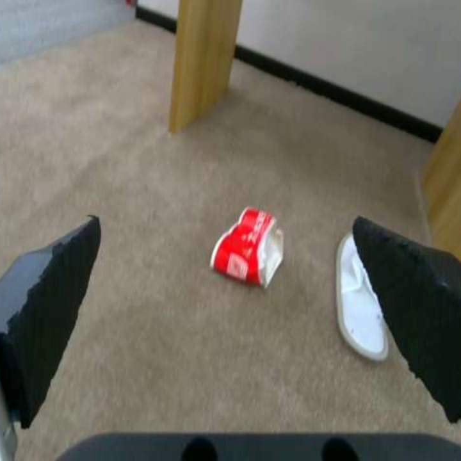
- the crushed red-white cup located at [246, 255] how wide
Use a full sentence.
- The crushed red-white cup located at [246, 255] is roughly 11.4 cm across.
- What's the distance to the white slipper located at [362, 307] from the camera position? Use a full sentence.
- From where the picture was taken, the white slipper located at [362, 307] is about 53.2 cm away.
